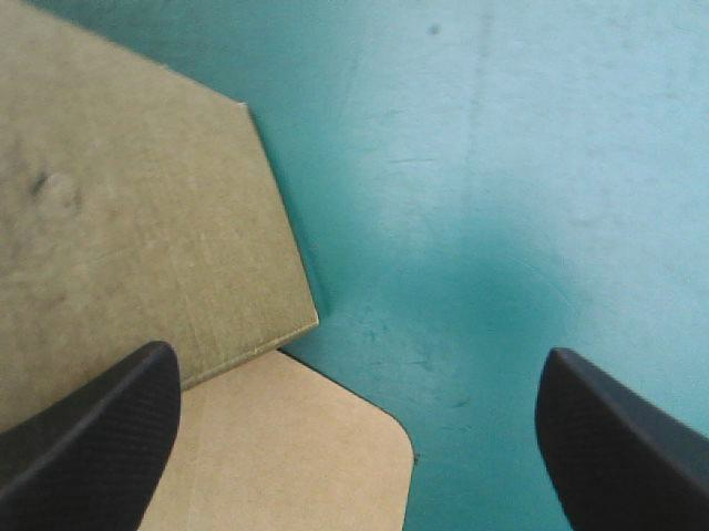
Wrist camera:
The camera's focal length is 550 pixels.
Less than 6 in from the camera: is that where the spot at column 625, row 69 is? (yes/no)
No
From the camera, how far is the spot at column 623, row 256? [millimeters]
216
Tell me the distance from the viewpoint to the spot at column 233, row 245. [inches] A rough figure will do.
7
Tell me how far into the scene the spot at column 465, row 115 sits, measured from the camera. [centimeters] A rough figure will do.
23
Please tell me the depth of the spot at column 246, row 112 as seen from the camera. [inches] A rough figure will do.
10
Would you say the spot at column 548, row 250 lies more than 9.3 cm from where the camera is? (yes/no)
Yes
